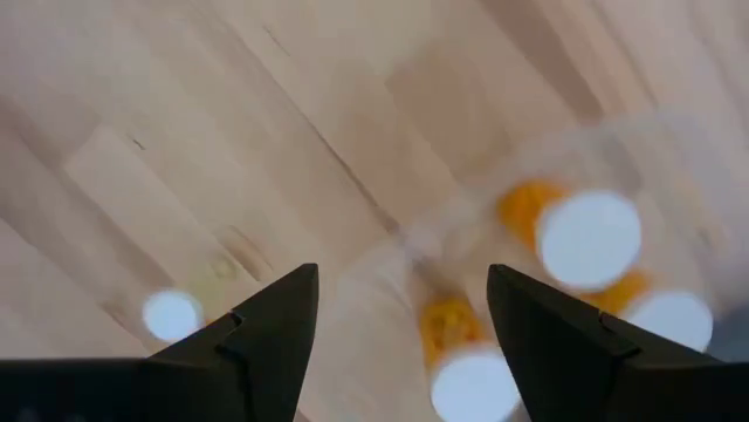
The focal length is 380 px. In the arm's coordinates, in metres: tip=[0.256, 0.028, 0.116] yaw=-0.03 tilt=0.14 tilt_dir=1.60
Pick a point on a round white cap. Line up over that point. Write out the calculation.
Round white cap: pixel (670, 312)
Spot straight below the gripper: (391, 198)
Error right in the image ≈ 0.130 m
Error up in the image ≈ -0.043 m
Image right, in the arm's axes = (cos(yaw), sin(yaw)) = (cos(-0.03), sin(-0.03)) = (1.000, -0.030)
Image up, in the arm's axes = (-sin(yaw), cos(yaw)) = (0.030, 1.000)
Move = error right × image right + error up × image up = 0.130 × (1.000, -0.030) + (-0.043) × (0.030, 1.000) = (0.129, -0.047) m
Target = tip + move = (0.256, 0.028) + (0.129, -0.047) = (0.385, -0.019) m
Distance to move = √(0.129² + (-0.047)²) = 0.137 m
Lined up before the move (within 0.02 m)? 0.137 ≥ 0.02, so no
